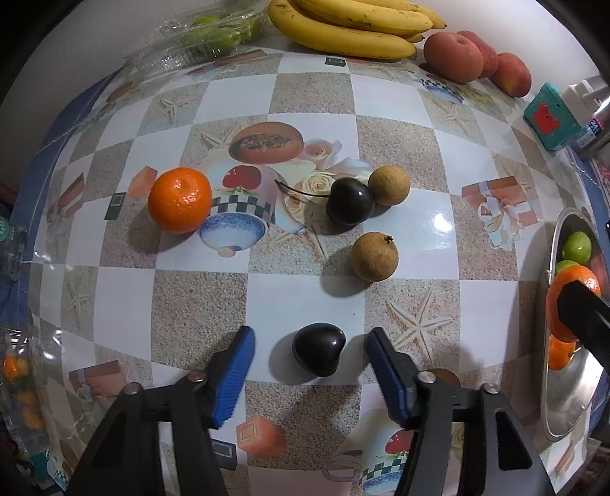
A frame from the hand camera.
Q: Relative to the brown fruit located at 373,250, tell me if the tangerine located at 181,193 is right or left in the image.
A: left
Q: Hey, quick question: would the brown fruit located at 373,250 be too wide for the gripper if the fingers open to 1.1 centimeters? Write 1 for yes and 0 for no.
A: 1
